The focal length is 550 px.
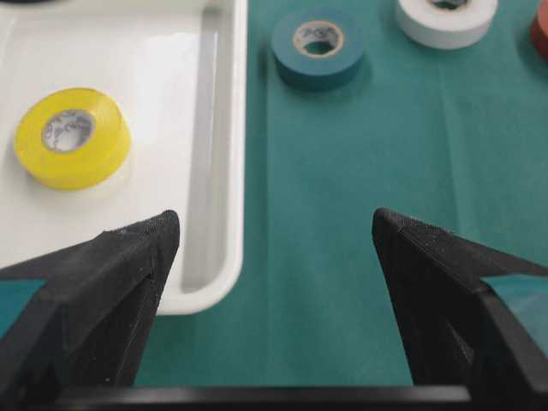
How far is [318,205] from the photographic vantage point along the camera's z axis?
1.189ft

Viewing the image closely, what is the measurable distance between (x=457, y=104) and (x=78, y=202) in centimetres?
27.8

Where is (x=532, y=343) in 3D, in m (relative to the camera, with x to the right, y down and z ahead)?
(0.043, 0.023, 0.088)

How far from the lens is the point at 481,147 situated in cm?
37.9

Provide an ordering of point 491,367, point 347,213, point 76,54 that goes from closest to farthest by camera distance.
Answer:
point 491,367 → point 347,213 → point 76,54

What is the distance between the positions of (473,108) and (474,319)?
0.331 meters

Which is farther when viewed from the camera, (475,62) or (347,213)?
(475,62)

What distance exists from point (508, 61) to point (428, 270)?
0.354 m

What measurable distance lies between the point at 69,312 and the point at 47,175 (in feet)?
0.941

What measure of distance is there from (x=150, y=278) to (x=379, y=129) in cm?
28.0

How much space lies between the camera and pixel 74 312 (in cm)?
9.8

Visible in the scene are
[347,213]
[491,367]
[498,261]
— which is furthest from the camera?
[347,213]

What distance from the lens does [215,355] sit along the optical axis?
31.8 cm

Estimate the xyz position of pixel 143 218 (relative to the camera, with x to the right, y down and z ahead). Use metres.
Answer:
(-0.081, 0.012, 0.362)

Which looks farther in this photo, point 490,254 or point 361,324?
point 361,324

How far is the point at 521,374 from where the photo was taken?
0.284 feet

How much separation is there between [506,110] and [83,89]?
30.4cm

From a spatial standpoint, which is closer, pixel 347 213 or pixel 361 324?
pixel 361 324

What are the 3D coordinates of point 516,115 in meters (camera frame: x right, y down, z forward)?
(0.180, -0.062, 0.390)

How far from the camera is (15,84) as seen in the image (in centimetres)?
42.3

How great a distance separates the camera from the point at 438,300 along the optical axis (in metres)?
0.113

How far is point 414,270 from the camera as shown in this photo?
0.127 meters

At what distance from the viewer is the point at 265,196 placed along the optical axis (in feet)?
1.207
